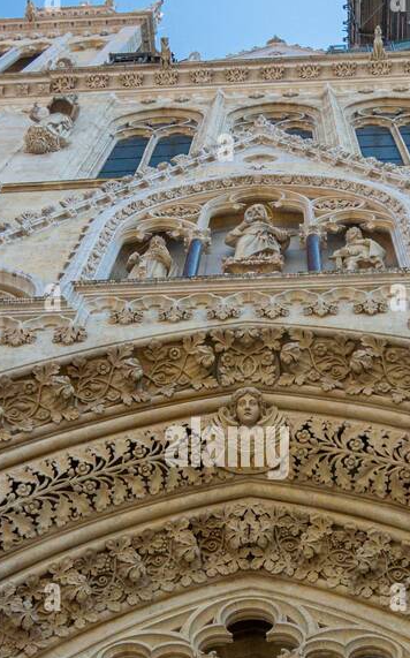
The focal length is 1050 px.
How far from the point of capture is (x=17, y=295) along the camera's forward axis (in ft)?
38.8

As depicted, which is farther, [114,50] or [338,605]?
[114,50]

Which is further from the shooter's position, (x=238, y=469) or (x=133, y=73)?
(x=133, y=73)

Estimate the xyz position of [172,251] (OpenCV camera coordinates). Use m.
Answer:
(-0.41, -0.94, 13.49)

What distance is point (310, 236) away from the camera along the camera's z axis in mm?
12866

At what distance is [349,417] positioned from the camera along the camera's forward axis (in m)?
8.83

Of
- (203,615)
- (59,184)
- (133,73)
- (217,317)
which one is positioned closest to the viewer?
(203,615)

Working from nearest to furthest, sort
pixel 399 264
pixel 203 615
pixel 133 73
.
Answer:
pixel 203 615 → pixel 399 264 → pixel 133 73

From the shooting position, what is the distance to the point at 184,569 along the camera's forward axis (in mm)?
8491

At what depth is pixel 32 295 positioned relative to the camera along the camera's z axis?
37.4ft

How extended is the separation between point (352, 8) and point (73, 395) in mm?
45779

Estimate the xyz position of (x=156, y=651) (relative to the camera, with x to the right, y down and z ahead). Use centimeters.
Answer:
(-37, 240, 761)

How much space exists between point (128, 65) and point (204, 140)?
6.85 m

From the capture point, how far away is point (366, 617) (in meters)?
7.94

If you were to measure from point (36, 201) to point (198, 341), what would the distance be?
7.41m

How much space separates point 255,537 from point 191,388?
1511 mm

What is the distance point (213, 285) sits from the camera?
1040 cm

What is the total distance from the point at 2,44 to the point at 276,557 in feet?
92.1

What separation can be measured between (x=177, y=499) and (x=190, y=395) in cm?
98

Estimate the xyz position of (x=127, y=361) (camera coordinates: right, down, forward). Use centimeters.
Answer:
(-67, 29, 916)

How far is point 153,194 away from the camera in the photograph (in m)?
14.1

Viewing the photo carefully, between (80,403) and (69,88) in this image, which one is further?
(69,88)

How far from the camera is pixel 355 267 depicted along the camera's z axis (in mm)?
11288
